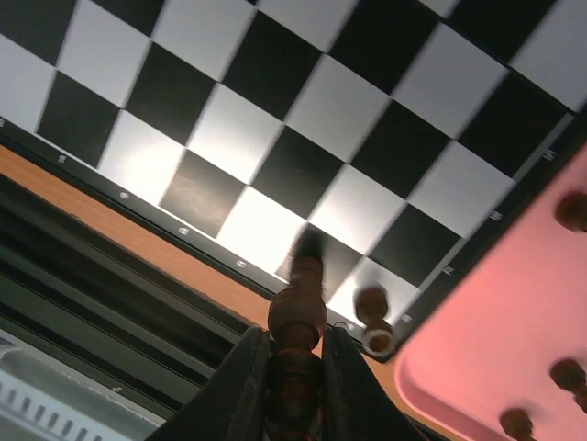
**Point 471,426 — depth (centimeters)?**
20.7 cm

**Assess if point 154,249 is at a larger distance from the camera than point 478,148. True or false?**
True

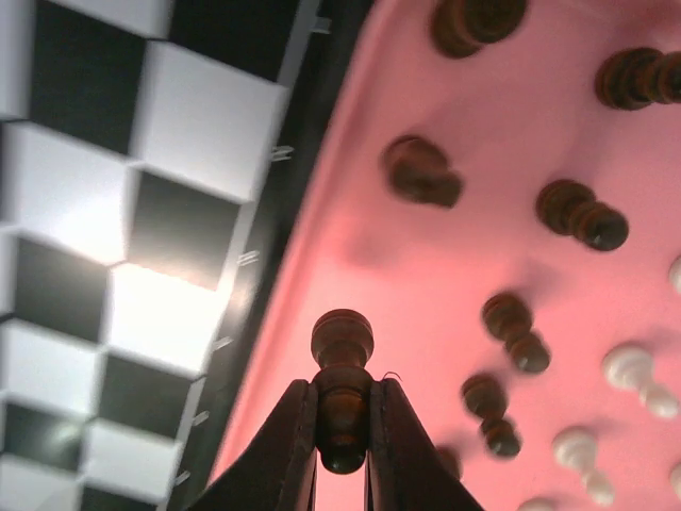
**Point 72,215 — depth (centimeters)?**
11.8 cm

**Assess if point 587,37 is at a larger distance from the camera than point 469,306. True or false?**
False

